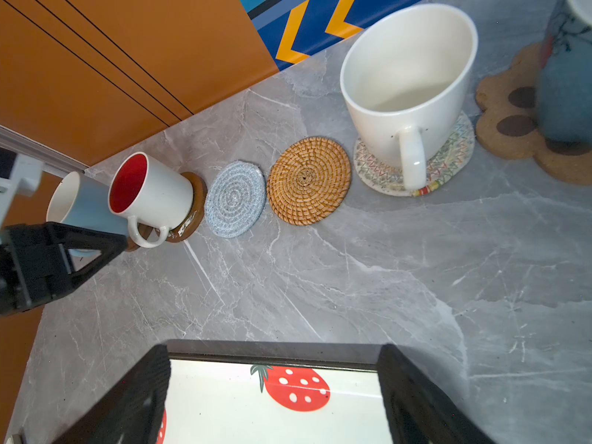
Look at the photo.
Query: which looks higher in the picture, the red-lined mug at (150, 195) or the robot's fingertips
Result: The red-lined mug at (150, 195)
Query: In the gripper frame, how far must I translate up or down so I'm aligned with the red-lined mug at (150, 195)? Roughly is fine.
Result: Down 3 cm
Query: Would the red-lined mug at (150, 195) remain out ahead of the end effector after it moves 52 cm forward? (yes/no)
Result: No
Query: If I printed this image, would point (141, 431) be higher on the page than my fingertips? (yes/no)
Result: No
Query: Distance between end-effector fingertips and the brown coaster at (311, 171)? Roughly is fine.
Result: 23 cm
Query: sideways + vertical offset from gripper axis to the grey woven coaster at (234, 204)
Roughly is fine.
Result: Left 5 cm / down 5 cm
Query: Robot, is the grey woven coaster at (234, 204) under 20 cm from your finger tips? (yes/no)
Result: No
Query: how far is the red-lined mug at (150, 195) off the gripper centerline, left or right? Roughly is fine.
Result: Left 16 cm
